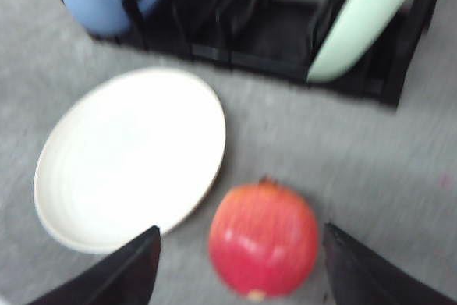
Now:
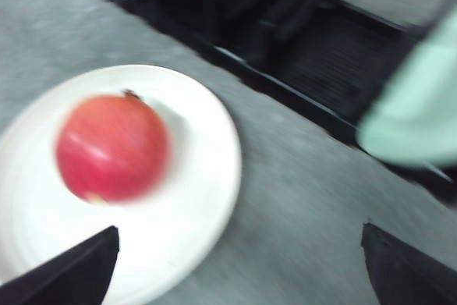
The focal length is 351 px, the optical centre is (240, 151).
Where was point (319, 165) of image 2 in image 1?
[287, 108]
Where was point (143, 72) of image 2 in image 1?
[139, 79]
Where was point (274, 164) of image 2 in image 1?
[254, 118]
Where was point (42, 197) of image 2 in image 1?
[82, 189]
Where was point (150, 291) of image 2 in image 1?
[177, 218]
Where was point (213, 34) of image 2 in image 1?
[185, 38]
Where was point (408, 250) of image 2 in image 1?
on the gripper
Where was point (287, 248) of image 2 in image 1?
[275, 170]
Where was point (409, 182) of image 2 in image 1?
[356, 100]
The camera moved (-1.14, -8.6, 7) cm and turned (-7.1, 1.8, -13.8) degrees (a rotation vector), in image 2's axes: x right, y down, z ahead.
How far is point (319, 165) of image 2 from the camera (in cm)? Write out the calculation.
In image 1: (287, 108)
Lens distortion: small
With the camera's turn undone = (287, 108) rotated by (7.1, -1.8, 13.8) degrees = (291, 75)
Shift in y = 75 - 165 = -90 px
Pixels from centre = 75 - 151 = -76 px
Depth = (focal length * move down - pixels from centre * move ahead) / shift = (351 * (-8.6) - (-76) * 7) / (-90) = (-3018.6 - (-532)) / (-90) = -2486.6 / (-90) = 27.6 cm
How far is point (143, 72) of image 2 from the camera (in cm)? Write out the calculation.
In image 1: (139, 79)
Lens distortion: small
With the camera's turn undone = (139, 79) rotated by (7.1, -1.8, 13.8) degrees = (149, 7)
Shift in y = 7 - 72 = -65 px
Pixels from centre = 7 - 151 = -144 px
Depth = (focal length * move down - pixels from centre * move ahead) / shift = (351 * (-8.6) - (-144) * 7) / (-65) = (-3018.6 - (-1008)) / (-65) = -2010.6 / (-65) = 30.9 cm
